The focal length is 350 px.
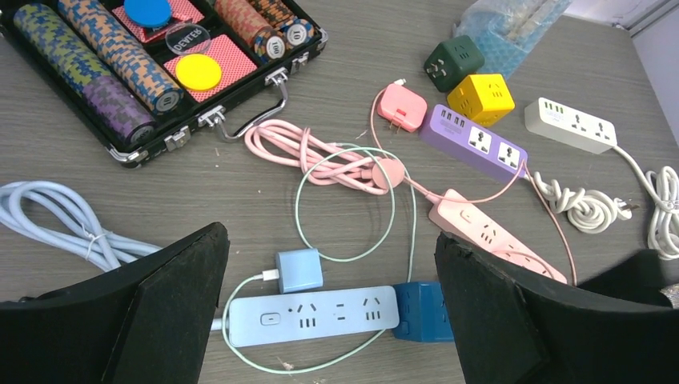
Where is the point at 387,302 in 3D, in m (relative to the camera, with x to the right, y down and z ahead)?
(0.052, 0.118, 0.371)

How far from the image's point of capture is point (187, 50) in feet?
1.329

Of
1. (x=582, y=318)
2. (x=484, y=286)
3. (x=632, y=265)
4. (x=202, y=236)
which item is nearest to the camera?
(x=582, y=318)

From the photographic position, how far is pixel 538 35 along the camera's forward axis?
19.95 inches

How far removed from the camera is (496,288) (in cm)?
9.3

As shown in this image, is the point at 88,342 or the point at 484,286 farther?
the point at 484,286

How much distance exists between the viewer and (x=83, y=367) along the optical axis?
64 millimetres

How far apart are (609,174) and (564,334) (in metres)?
0.677

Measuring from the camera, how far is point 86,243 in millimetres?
308

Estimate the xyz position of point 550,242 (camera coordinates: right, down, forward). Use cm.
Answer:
(30.7, 7.3, 50.0)

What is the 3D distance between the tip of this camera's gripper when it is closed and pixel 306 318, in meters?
0.221

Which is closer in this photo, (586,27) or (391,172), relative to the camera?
(391,172)

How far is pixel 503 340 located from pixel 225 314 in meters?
0.291

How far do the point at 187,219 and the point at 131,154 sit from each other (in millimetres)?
84

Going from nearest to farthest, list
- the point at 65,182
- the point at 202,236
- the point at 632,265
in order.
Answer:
1. the point at 202,236
2. the point at 632,265
3. the point at 65,182

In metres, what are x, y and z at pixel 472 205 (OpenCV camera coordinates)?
(0.171, 0.016, 0.447)

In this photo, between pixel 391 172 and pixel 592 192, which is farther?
pixel 592 192

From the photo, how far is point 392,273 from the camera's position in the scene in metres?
0.414

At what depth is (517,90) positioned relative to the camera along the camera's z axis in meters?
0.593

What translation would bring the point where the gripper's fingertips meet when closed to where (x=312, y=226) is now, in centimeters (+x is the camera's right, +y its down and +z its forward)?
(-2.8, 2.1, 25.5)

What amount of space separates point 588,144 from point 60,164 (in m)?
0.738

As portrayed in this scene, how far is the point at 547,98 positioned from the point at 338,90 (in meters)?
0.395

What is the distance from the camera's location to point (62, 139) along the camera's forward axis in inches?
14.00

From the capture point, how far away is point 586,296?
7.6cm

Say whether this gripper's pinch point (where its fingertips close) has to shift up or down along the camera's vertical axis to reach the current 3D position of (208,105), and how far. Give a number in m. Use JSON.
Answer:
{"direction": "up", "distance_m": 0.114}

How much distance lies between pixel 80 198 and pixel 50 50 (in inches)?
6.09

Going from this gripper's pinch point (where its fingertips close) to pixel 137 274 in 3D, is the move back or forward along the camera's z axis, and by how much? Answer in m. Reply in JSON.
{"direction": "back", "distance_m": 0.060}
